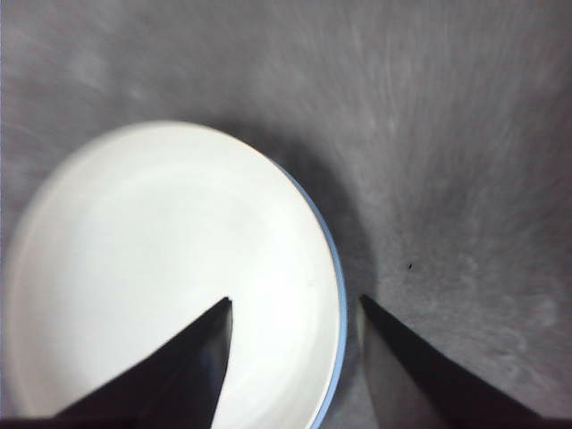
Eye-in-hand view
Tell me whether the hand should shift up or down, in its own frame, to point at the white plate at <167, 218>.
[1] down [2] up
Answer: 1
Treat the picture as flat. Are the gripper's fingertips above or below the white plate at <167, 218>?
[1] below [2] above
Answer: 1
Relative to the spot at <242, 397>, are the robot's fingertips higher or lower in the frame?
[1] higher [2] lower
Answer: 1
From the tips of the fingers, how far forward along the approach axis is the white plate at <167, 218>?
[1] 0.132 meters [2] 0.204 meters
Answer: 1
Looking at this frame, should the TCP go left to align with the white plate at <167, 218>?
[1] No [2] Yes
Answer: 2
